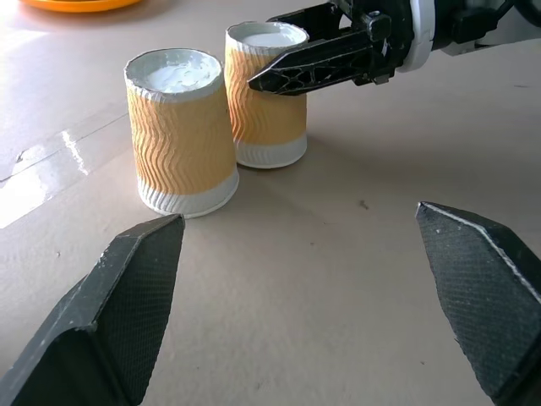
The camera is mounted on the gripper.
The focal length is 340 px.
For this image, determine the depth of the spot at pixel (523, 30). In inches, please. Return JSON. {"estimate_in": 8.2}
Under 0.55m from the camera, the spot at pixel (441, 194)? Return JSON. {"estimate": true}
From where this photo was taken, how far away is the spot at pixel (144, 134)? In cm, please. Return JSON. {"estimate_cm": 19.2}
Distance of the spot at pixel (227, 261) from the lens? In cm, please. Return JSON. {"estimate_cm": 20.1}
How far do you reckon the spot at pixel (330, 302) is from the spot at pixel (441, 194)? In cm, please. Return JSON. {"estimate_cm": 13.2}
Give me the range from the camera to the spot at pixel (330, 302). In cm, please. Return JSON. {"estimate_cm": 18.8}
